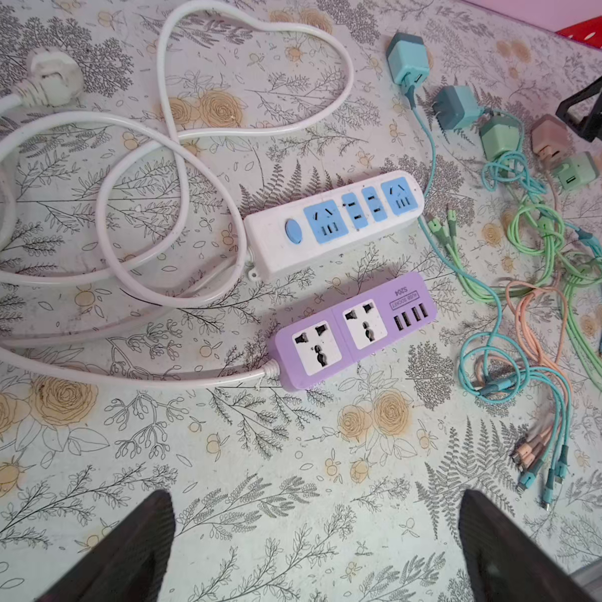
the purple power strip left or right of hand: Right
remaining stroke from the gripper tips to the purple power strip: 191 mm
